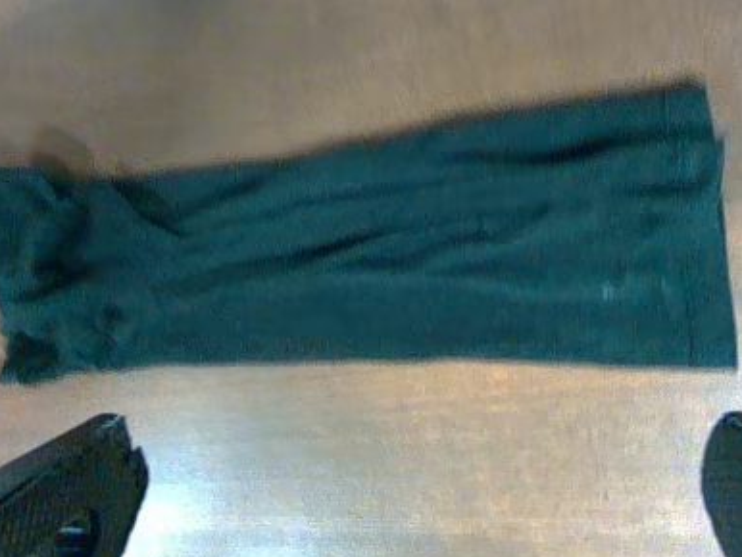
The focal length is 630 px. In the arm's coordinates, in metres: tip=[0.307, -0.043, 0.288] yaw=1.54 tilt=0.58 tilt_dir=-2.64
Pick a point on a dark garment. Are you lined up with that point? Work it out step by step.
Dark garment: pixel (508, 237)
Where the gripper would land: (574, 309)
Offset right in the image ≈ -0.039 m
Offset up in the image ≈ 0.044 m
Image right, in the arm's axes = (cos(yaw), sin(yaw)) = (cos(1.54), sin(1.54)) = (0.031, 1.000)
Image up, in the arm's axes = (-sin(yaw), cos(yaw)) = (-1.000, 0.031)
Move = offset right · image right + offset up · image up = -0.039 · (0.031, 1.000) + 0.044 · (-1.000, 0.031) = (-0.045, -0.038) m
Target = tip + move = (0.307, -0.043) + (-0.045, -0.038) = (0.262, -0.081) m
Distance to move = √((-0.045)² + (-0.038)²) = 0.059 m
Lined up (within 0.02 m)? 0.059 ≥ 0.02, so no
